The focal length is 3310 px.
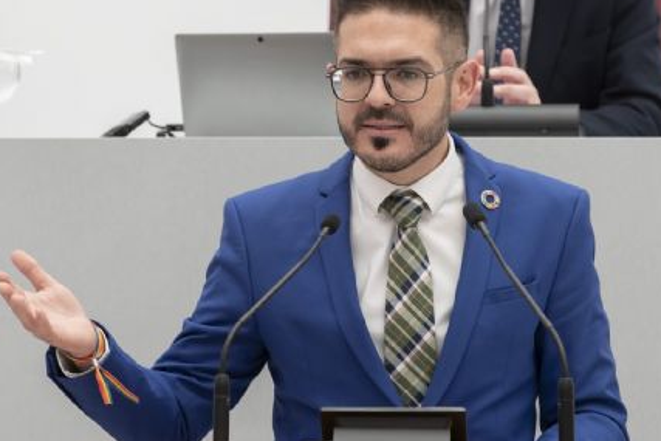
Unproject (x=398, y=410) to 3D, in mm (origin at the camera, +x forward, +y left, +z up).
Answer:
(3606, -74, -208)

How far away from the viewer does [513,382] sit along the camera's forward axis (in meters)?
4.53

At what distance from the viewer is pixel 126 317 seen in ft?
18.6

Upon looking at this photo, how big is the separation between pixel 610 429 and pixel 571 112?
5.14 feet

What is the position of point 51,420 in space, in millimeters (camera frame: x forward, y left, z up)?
(5646, 476, -341)

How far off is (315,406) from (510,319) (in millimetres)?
304

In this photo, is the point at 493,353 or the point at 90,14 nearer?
the point at 493,353

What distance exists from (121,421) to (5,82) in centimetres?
255

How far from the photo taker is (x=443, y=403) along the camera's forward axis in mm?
4444

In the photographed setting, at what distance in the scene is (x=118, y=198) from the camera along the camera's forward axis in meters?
5.73

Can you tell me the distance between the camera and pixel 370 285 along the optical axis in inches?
180

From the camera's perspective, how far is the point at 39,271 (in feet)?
12.9

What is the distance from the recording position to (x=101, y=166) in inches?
226

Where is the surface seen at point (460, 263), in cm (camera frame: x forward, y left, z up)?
(455, -18, -6)

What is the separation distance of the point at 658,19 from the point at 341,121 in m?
3.11

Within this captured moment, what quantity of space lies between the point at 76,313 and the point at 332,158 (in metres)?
1.74

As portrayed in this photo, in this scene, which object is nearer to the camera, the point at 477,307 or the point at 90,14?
the point at 477,307

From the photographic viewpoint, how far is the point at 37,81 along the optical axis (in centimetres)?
979

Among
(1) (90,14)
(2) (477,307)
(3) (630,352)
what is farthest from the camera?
(1) (90,14)

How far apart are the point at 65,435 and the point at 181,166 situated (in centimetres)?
51

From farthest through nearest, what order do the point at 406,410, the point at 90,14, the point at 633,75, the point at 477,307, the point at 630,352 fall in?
the point at 90,14 → the point at 633,75 → the point at 630,352 → the point at 477,307 → the point at 406,410

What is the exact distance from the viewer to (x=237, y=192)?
5.72m

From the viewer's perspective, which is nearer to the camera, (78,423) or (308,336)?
(308,336)
